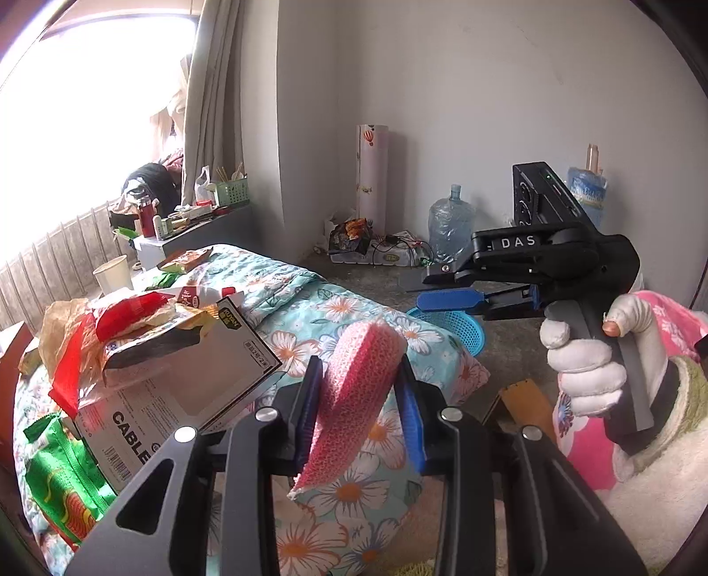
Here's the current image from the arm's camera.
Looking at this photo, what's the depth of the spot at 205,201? Approximately 46.7 inches.
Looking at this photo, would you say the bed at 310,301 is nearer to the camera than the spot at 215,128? Yes.
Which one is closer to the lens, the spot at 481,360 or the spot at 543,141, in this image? The spot at 481,360.
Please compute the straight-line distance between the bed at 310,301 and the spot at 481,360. Approximately 31.8 inches.
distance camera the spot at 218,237 Approximately 44.9 inches.
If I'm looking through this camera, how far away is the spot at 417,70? Approximately 46.7 inches.
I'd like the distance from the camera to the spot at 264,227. Approximately 58.2 inches.
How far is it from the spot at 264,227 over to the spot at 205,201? Approximately 15.4 inches.
